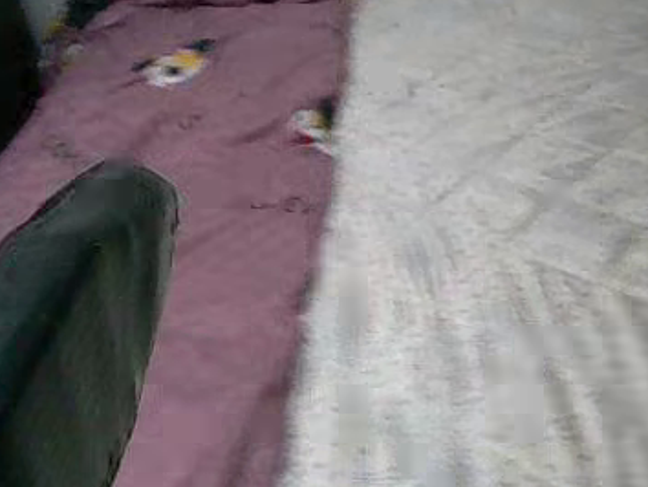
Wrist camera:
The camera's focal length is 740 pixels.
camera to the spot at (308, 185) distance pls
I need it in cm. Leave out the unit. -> 79.0
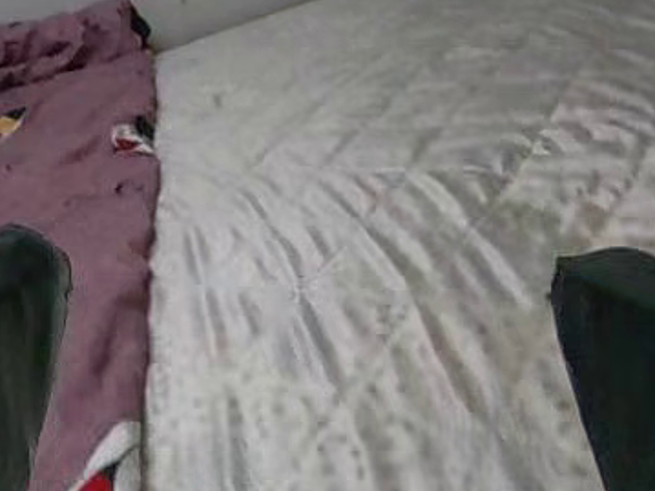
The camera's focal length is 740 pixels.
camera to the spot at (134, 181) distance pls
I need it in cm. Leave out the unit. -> 80.4
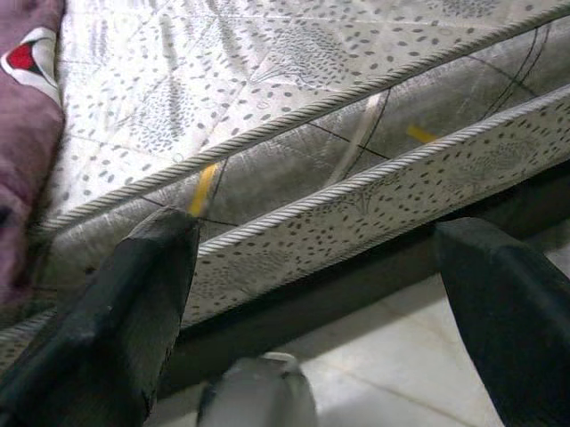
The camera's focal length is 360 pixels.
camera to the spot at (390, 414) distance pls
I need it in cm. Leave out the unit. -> 52.7
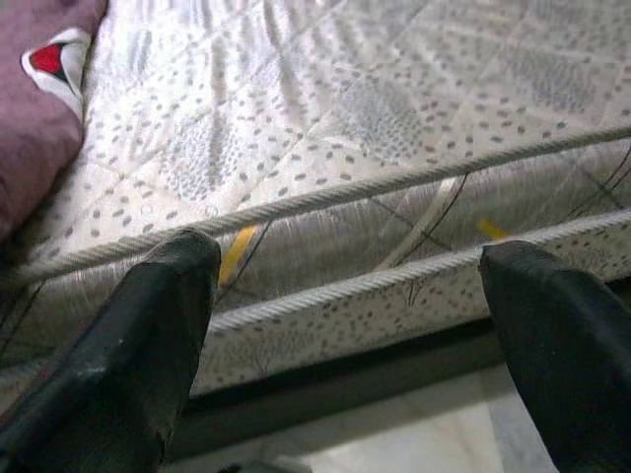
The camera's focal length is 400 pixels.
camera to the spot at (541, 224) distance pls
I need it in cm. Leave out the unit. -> 31.8
